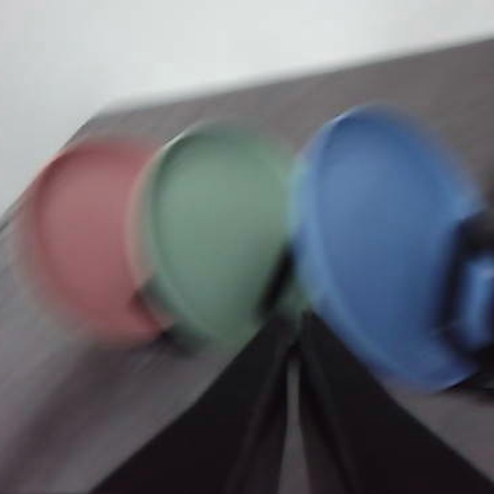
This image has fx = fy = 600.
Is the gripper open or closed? The gripper looks closed, with its fingertips close together.
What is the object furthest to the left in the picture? It is a round red dish that looks like a plate or shallow bowl.
Left or right: where is the blue plate at (381, 238) relative to the jaws? Right
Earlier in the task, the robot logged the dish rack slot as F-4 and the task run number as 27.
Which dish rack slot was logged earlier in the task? The dish rack slot logged was F-4.
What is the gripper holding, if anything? Nothing
